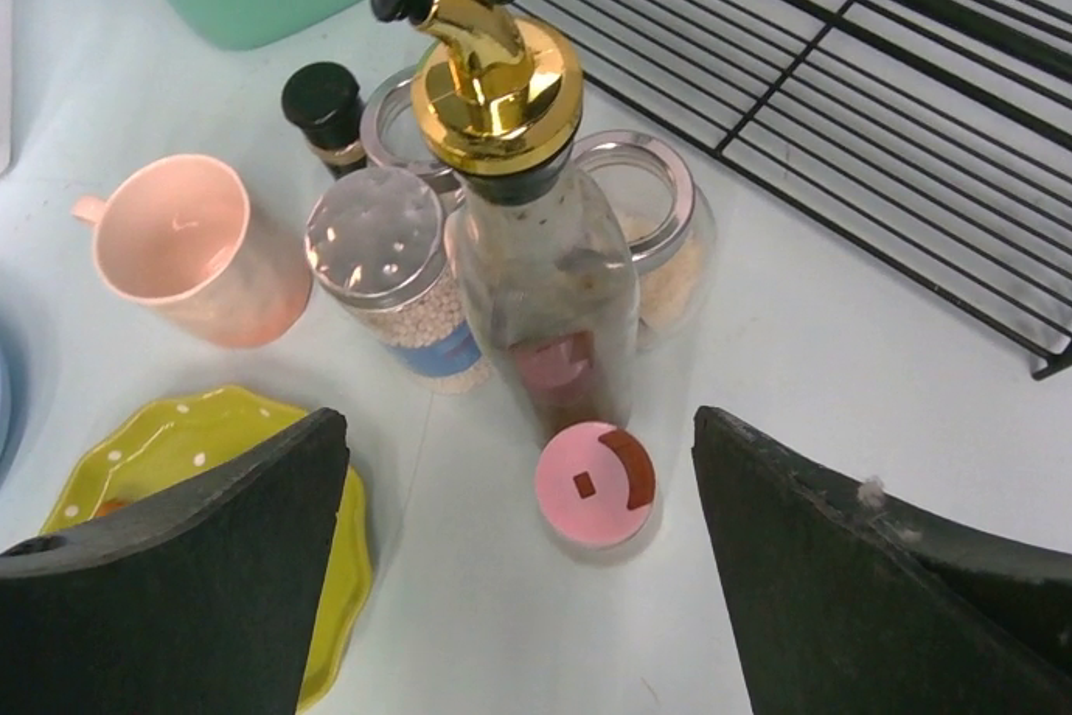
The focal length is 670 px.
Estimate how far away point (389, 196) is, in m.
0.259
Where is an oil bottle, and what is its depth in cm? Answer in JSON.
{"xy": [536, 241], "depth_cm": 16.9}
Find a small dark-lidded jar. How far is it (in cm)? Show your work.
Location: (320, 92)
Edges: (303, 132), (362, 103)
Size in the image = √((362 - 303)² + (132 - 103)²) = 66 px
Physical size ≈ 3.3 cm
Depth = focal length · physical size / size in the image = 670 · 3.3 / 66 = 33.5 cm
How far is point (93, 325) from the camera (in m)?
0.434
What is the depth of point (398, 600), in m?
0.355
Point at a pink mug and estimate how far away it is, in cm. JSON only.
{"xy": [243, 280], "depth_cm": 34.9}
